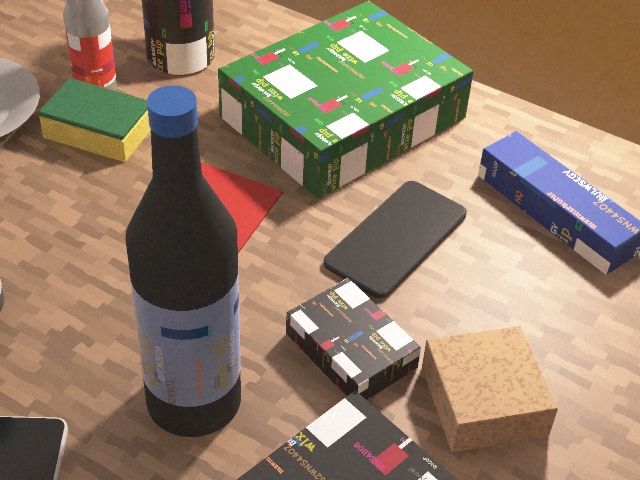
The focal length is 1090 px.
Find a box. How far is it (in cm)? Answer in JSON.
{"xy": [343, 96], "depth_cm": 105.8}
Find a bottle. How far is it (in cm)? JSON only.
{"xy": [184, 279], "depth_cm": 72.1}
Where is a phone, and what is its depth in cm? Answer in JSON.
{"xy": [395, 239], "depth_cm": 99.9}
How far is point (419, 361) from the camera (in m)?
0.91
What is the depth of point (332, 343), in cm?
88.4
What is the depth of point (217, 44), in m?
1.21
